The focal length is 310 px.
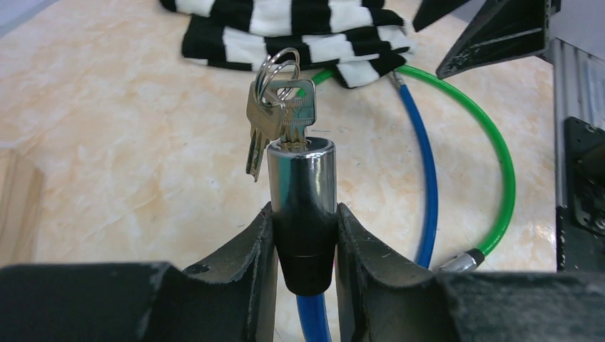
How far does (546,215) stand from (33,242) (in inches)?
22.39

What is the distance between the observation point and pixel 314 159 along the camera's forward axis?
0.333 ft

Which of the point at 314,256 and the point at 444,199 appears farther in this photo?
the point at 444,199

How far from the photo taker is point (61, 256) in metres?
0.264

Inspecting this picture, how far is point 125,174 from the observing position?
30.8cm

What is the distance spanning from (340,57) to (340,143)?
117mm

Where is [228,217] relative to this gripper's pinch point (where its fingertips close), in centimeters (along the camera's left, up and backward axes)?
(7.9, -2.8, -16.2)

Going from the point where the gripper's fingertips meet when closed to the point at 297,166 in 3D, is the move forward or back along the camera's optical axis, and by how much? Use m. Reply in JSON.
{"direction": "back", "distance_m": 0.049}

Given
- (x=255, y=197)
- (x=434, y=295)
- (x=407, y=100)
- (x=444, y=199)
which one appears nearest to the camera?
(x=434, y=295)

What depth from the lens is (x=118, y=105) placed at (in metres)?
0.339

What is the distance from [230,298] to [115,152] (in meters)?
0.327

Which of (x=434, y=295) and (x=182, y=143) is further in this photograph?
(x=182, y=143)

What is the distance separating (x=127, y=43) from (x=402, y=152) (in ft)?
1.221

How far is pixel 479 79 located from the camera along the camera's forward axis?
0.499 meters

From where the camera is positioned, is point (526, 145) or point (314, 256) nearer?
point (314, 256)

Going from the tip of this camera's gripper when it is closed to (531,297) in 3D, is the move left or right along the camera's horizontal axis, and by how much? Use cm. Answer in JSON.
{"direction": "right", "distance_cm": 2.3}

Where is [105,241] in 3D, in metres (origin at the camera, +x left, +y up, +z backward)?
(0.184, -0.064, -0.277)

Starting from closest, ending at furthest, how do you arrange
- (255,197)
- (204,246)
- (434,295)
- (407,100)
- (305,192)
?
(434,295), (305,192), (204,246), (255,197), (407,100)

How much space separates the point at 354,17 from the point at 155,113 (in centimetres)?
28.8

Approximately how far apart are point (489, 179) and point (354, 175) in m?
0.192

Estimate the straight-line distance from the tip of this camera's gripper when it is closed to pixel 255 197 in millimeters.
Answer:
186

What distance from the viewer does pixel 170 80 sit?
1.208 ft

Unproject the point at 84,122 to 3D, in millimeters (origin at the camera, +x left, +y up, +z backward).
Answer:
(236, 52, -322)

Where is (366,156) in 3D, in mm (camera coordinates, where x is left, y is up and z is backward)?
(-73, 18, -382)

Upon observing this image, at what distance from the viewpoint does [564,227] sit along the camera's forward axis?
39.8 centimetres

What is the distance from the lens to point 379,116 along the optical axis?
416 mm

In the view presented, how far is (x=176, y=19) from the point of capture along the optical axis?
41.3 cm
